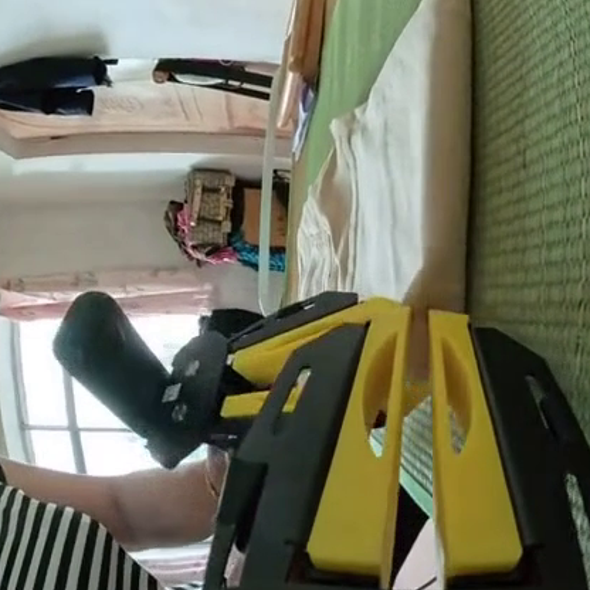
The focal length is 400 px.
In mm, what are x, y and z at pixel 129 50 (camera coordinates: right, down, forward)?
(-825, -1096, 1641)

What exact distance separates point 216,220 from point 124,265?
148.1 cm

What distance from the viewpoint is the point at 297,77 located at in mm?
1090

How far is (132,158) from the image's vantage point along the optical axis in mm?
3059

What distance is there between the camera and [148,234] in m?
4.134

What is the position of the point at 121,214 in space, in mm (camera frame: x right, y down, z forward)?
(-1847, -827, 4110)

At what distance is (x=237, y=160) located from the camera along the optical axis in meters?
3.098

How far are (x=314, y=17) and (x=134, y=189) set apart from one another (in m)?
3.262

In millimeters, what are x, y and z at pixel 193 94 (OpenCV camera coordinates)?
(-658, -1170, 2265)

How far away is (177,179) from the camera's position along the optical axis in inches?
141.69

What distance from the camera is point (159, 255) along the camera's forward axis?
4.159 metres

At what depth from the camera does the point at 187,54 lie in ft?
5.578

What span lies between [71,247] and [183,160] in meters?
1.873

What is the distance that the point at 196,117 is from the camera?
2.604 metres

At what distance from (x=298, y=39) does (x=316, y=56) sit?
0.074 meters

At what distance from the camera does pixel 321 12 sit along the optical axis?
1.057 meters
